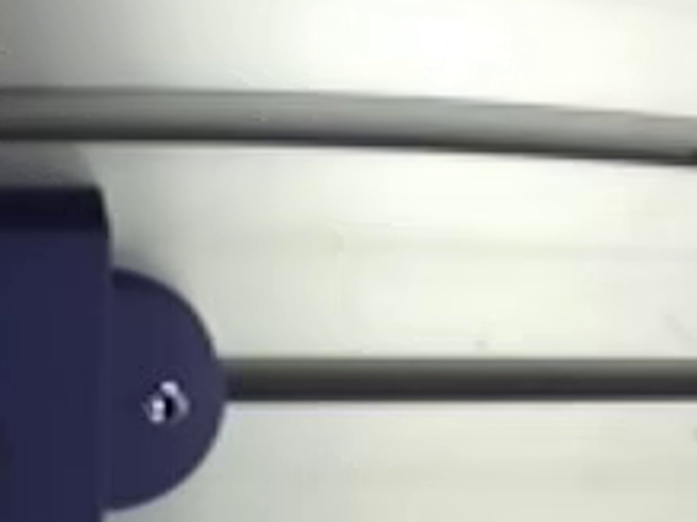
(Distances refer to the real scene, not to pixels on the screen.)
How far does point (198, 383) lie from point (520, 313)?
6.5 centimetres

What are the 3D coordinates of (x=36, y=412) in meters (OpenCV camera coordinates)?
(-0.051, 0.025, 0.196)

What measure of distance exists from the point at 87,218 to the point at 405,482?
0.090 m

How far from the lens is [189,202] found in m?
0.215

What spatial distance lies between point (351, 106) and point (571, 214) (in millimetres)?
48

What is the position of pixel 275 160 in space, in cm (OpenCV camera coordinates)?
(-1.3, -1.8, 21.6)

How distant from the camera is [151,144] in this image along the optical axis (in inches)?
8.26

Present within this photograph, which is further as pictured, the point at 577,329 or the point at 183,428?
the point at 577,329

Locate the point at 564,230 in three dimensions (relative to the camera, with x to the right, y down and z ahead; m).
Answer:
(0.042, -0.006, 0.234)

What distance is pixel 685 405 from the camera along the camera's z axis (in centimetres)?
25.5

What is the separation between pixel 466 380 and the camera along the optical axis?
243mm

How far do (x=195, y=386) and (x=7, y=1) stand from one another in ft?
0.247

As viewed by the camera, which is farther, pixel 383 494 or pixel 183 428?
pixel 383 494

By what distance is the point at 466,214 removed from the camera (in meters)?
0.228

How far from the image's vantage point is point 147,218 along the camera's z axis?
214 mm

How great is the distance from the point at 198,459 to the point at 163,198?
0.048 meters

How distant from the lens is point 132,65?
0.203 meters

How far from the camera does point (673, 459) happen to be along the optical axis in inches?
10.18

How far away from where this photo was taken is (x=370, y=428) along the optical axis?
238 mm

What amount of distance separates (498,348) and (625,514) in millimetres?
54
